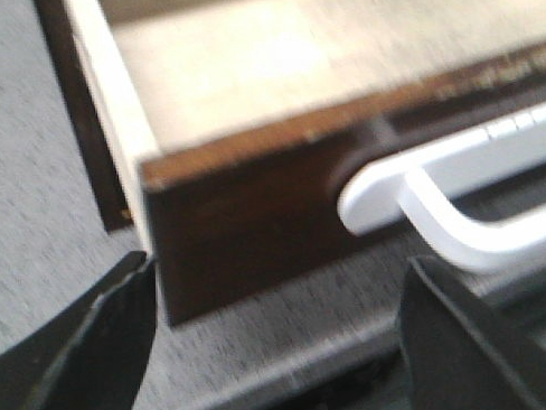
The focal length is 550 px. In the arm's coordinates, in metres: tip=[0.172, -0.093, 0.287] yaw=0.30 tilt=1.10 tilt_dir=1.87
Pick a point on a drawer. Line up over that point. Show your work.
Drawer: at (254, 43)
Spot straight below the gripper: (270, 407)
Gap right in the image ≈ -0.012 m
Gap up in the image ≈ 0.164 m
Image right, in the arm's axes = (cos(yaw), sin(yaw)) = (cos(0.30), sin(0.30)) = (0.955, 0.296)
Image up, in the arm's axes = (-sin(yaw), cos(yaw)) = (-0.296, 0.955)
Move = gap right · image right + gap up · image up = -0.012 · (0.955, 0.296) + 0.164 · (-0.296, 0.955) = (-0.060, 0.153) m
Target = tip + move = (0.172, -0.093) + (-0.060, 0.153) = (0.112, 0.060) m
Length of the move = √((-0.060)² + 0.153²) = 0.164 m
Lined up before the move (within 0.02 m)? 0.164 ≥ 0.02, so no
